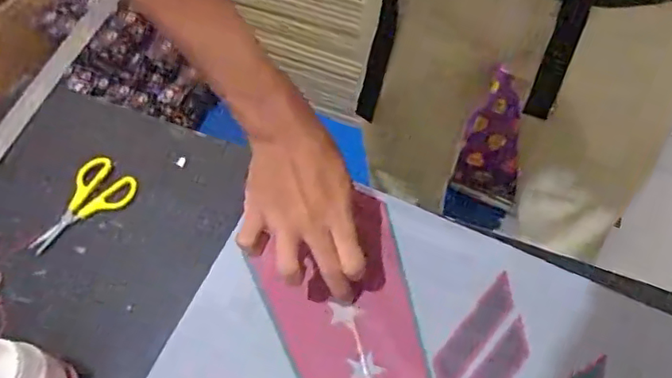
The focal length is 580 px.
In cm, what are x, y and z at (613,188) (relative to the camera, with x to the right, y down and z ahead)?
(29.6, 0.0, 60.7)

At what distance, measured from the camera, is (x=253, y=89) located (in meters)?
0.455

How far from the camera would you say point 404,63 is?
0.611 m

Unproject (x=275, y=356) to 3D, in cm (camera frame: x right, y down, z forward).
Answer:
(-5.3, 14.8, 50.9)

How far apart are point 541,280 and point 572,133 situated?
186 millimetres

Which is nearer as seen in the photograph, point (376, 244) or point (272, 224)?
point (272, 224)

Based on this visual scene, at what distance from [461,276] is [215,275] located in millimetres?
226

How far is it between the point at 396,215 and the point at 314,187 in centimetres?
10.9

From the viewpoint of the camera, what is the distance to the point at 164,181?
0.604m

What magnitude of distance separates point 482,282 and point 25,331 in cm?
41.6

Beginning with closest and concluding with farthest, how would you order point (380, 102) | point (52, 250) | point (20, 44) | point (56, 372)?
point (56, 372) < point (52, 250) < point (380, 102) < point (20, 44)

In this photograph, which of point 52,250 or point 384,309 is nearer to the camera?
point 384,309

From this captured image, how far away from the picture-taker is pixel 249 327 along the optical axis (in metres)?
0.519

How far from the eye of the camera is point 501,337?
482 millimetres

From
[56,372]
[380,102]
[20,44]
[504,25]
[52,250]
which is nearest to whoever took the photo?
[56,372]

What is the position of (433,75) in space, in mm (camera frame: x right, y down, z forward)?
(102, -118, 610)

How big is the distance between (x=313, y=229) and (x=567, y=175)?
32.2cm

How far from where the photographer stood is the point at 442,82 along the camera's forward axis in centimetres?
61.4

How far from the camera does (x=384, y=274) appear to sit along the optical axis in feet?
1.721

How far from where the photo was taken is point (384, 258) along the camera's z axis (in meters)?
0.530

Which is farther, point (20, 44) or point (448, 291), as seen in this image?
point (20, 44)

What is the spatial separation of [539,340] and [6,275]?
0.495m

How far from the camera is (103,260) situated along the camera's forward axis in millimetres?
570
